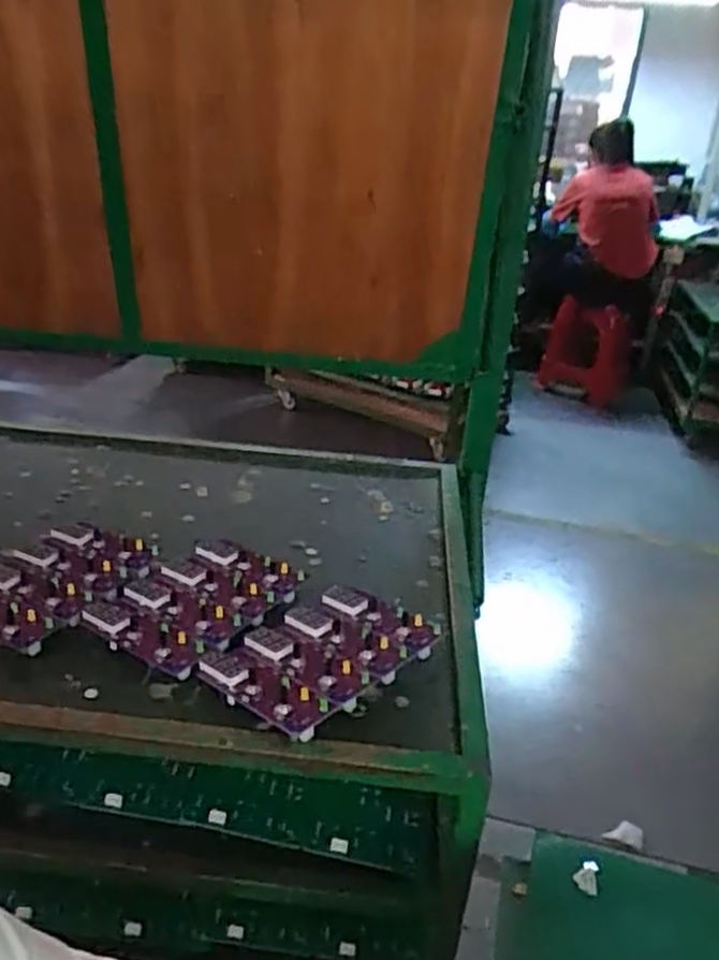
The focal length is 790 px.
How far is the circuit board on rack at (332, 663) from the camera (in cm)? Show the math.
Endpoints: (198, 677), (439, 627)
Physical span: about 20.5 cm
Span in pixels = sqrt((439 - 198)^2 + (677 - 627)^2) = 246 px
Depth = focal length * physical span / span in pixels = 790 * 20.5 / 246 = 65.8 cm
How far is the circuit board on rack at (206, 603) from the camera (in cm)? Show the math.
Endpoints: (82, 623), (302, 574)
Physical span: about 20.7 cm
Span in pixels = sqrt((302 - 82)^2 + (623 - 574)^2) = 225 px
Depth = focal length * physical span / span in pixels = 790 * 20.7 / 225 = 72.7 cm
